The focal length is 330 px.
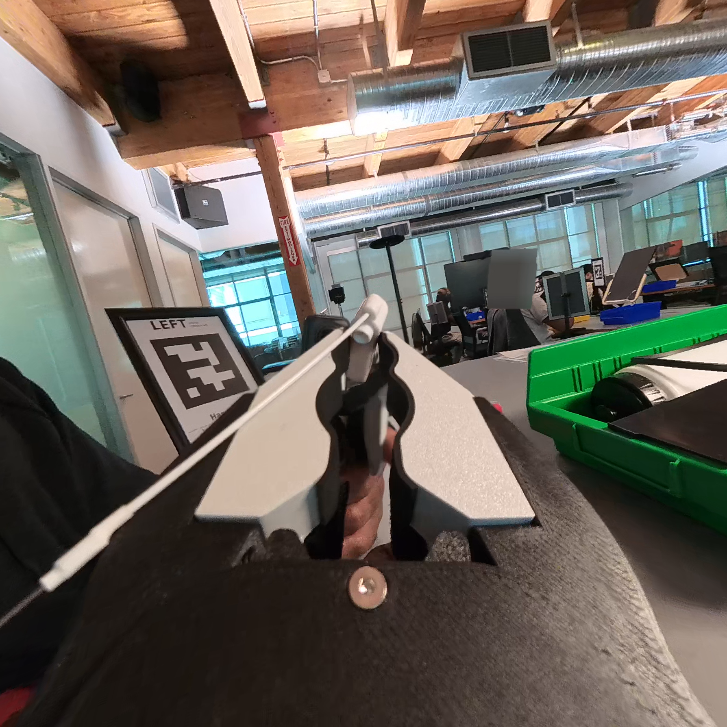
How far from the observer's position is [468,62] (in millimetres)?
2289

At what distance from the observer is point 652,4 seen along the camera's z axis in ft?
9.42

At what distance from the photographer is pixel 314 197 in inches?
178.68

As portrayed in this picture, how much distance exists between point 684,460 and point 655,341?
0.682 feet

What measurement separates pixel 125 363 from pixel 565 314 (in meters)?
3.10

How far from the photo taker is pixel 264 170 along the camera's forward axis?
299.9 centimetres

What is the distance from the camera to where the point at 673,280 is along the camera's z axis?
13.103 feet

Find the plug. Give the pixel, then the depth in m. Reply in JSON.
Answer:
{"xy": [371, 316], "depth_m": 0.129}

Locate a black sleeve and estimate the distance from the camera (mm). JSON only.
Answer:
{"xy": [41, 479], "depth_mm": 276}

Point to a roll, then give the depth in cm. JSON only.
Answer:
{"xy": [676, 382], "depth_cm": 25.9}

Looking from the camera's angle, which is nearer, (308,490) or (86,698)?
(86,698)

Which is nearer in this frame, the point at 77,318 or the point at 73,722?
the point at 73,722

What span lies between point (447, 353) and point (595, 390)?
4520 mm

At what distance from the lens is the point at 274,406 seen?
3.59 inches

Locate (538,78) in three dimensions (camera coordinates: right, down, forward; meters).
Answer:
(1.315, -2.154, 2.445)

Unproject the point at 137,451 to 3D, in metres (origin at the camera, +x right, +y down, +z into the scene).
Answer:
(-1.607, 0.625, 2.349)

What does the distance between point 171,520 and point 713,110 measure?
7.30 m

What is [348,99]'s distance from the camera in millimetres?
2576

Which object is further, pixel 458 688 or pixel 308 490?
pixel 308 490

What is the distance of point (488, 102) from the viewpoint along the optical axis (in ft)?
8.70

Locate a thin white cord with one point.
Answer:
(231, 428)
